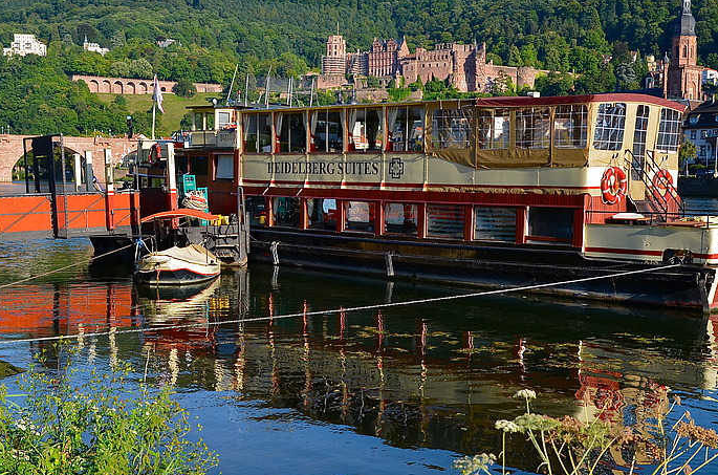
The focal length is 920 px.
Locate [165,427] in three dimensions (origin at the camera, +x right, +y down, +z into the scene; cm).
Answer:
(-179, 175, 850)

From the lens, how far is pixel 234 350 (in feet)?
62.1

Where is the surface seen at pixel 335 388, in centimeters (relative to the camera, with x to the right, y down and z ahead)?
(-39, 258, 1566)

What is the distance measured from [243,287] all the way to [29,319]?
696 centimetres

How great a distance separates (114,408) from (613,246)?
53.9ft

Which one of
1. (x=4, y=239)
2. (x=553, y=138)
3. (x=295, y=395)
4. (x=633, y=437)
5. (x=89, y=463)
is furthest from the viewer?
(x=4, y=239)

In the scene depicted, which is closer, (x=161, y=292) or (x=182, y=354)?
(x=182, y=354)

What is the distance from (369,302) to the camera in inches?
969

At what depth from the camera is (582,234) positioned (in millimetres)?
23120

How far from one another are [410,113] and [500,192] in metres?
3.99

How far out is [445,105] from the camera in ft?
84.2

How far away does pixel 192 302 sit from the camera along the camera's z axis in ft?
83.6

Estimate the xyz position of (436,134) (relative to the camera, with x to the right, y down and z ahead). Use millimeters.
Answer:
(2219, -2933, 26182)

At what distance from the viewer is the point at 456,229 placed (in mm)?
26299

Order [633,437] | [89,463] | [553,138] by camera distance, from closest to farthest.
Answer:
[89,463] < [633,437] < [553,138]

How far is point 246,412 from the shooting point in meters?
14.1

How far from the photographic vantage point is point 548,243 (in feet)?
78.9

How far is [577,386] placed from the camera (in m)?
15.7

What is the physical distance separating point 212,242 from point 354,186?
17.8 feet

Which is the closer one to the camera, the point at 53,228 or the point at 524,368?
the point at 524,368

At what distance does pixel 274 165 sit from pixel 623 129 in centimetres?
1258

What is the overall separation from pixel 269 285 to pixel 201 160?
8148mm
